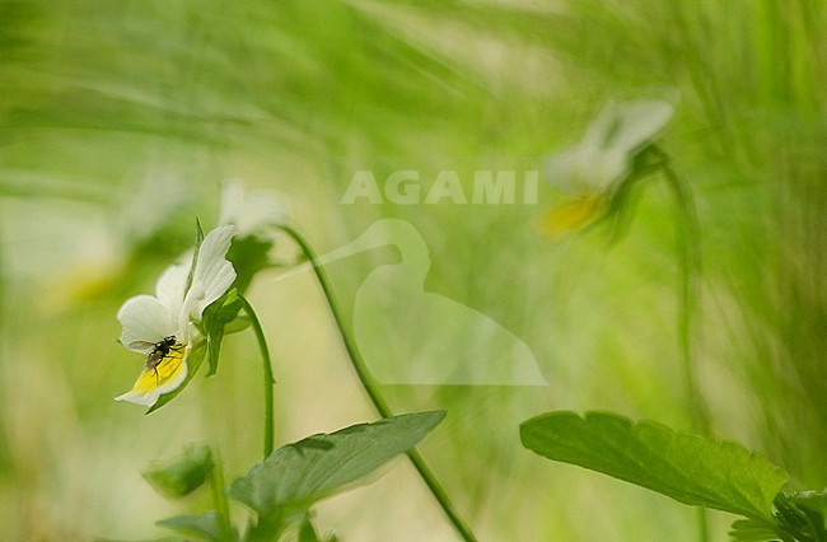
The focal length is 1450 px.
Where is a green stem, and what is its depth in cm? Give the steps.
Location: (266, 375)
Edges: (246, 298), (269, 456)
Apparent span = √((269 - 246)² + (456 - 298)²) = 160 px
Real span ≈ 1.3 cm
Distance from the camera = focal length · real span / apparent span = 1450 · 1.3 / 160 = 11.8 cm
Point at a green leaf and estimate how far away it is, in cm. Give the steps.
Location: (660, 461)
Edges: (521, 425), (778, 491)
Apparent span = √((778 - 521)² + (491 - 425)²) = 265 px
Real span ≈ 1.9 cm
Distance from the camera = focal length · real span / apparent span = 1450 · 1.9 / 265 = 10.4 cm
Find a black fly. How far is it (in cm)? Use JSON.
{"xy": [154, 351], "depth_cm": 12.0}
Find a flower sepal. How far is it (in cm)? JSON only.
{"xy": [220, 326], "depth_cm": 11.4}
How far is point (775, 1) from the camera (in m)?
0.15
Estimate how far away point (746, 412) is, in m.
0.15
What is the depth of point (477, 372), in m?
0.15
